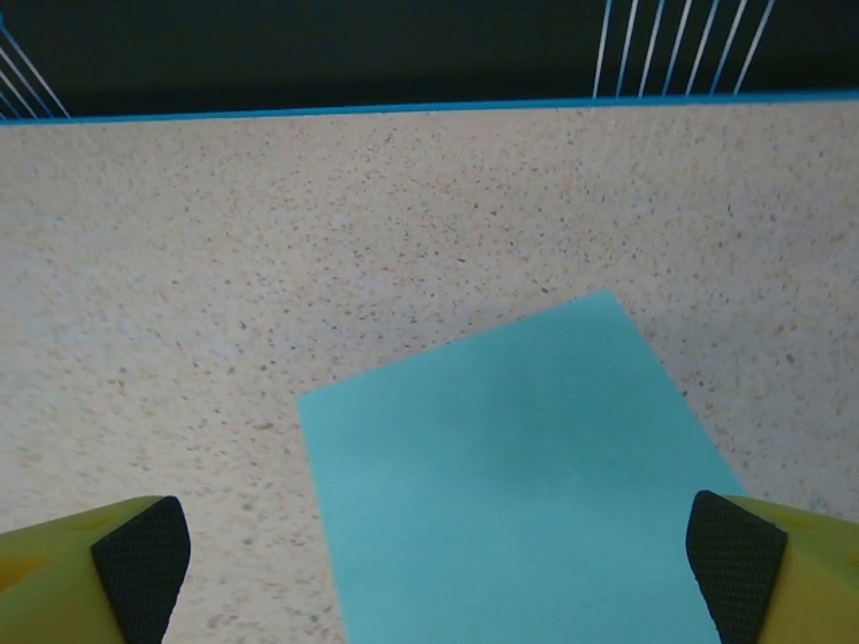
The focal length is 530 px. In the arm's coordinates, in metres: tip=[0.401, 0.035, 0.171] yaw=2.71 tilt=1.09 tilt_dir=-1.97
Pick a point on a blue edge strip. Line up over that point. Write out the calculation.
Blue edge strip: at (597, 101)
Going straight down, the gripper lands at: (467, 632)
Gap right in the picture ~ 0.124 m
Gap up in the picture ~ 0.374 m
Picture right, in the arm's axes = (cos(yaw), sin(yaw)) = (cos(2.71), sin(2.71)) = (-0.908, 0.418)
Picture up, in the arm's axes = (-sin(yaw), cos(yaw)) = (-0.418, -0.908)
Move = gap right * picture right + gap up * picture up = 0.124 * (-0.908, 0.418) + 0.374 * (-0.418, -0.908) = (-0.269, -0.288) m
New position = tip + move = (0.401, 0.035) + (-0.269, -0.288) = (0.132, -0.253) m
Distance to move = sqrt((-0.269)**2 + (-0.288)**2) = 0.394 m
Lined up to begin with (within 0.02 m)? 0.394 >= 0.02, so no
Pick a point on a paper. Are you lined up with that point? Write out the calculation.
Paper: at (508, 475)
Going straight down, the gripper lands at: (467, 632)
Gap right in the picture ~ 0.024 m
Gap up in the picture ~ 0.068 m
Picture right, in the arm's axes = (cos(yaw), sin(yaw)) = (cos(2.71), sin(2.71)) = (-0.908, 0.418)
Picture up, in the arm's axes = (-sin(yaw), cos(yaw)) = (-0.418, -0.908)
Move = gap right * picture right + gap up * picture up = 0.024 * (-0.908, 0.418) + 0.068 * (-0.418, -0.908) = (-0.050, -0.052) m
New position = tip + move = (0.401, 0.035) + (-0.050, -0.052) = (0.351, -0.017) m
Distance to move = sqrt((-0.050)**2 + (-0.052)**2) = 0.072 m
Lined up (within 0.02 m)? 0.072 >= 0.02, so no
